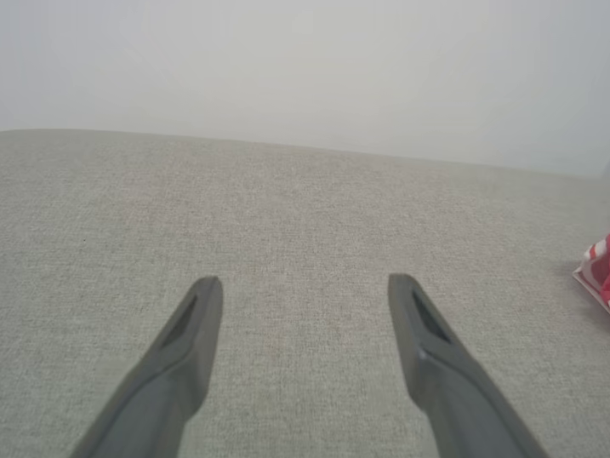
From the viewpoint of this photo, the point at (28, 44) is 23.0 in away.
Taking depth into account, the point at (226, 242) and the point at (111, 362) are 4.4 in apart.
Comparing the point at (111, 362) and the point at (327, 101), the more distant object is the point at (327, 101).
